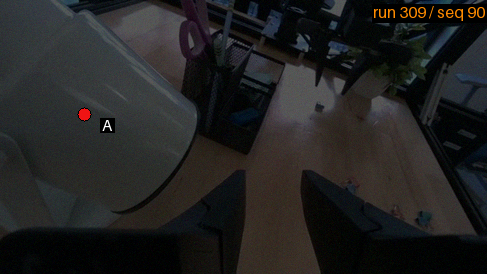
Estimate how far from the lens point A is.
13.0 cm.
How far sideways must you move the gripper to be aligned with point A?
Left by 9.6 cm.
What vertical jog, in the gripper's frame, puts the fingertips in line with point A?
Up by 2.3 cm.
